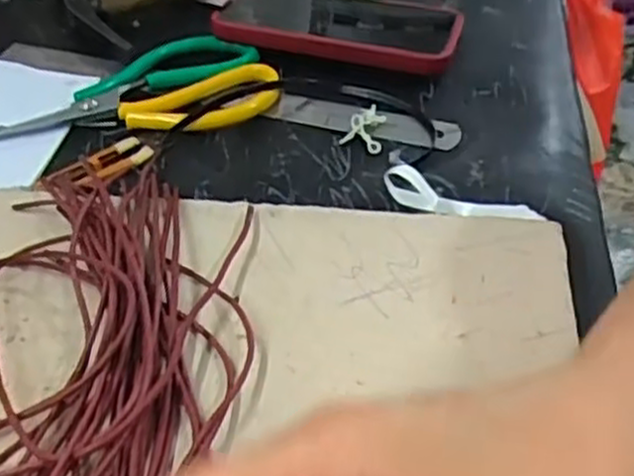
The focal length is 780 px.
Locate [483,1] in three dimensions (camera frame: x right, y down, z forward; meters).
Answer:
(0.127, -0.180, 0.597)

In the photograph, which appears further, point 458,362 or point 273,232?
point 273,232

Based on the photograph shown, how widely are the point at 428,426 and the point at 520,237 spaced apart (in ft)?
0.717

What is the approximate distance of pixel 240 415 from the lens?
1.000 ft

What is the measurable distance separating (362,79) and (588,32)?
1.198 ft

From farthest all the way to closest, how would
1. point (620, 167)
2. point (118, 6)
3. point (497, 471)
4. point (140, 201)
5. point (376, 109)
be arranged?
point (620, 167), point (118, 6), point (376, 109), point (140, 201), point (497, 471)

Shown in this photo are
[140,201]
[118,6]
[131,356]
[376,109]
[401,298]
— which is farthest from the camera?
[118,6]

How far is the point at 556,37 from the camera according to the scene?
0.568 meters

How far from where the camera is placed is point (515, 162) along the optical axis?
1.489ft

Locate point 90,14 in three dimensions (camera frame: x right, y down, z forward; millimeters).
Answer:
(-160, -158, 544)

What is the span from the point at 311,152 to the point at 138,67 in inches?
5.63

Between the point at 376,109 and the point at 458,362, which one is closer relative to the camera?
the point at 458,362

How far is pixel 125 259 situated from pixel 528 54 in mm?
339

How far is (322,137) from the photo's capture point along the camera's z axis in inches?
18.99

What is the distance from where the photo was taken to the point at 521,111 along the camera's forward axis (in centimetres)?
49.6

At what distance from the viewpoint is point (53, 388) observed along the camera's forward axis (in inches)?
12.53

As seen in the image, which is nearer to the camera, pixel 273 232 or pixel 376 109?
pixel 273 232

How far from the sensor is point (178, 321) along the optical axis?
0.342 metres

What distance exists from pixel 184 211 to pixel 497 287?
158mm

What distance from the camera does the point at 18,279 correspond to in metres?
0.362

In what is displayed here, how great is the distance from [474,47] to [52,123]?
289 mm

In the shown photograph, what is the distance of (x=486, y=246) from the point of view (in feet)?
1.229

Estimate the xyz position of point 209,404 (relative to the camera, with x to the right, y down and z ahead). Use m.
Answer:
(-0.043, 0.066, 0.307)
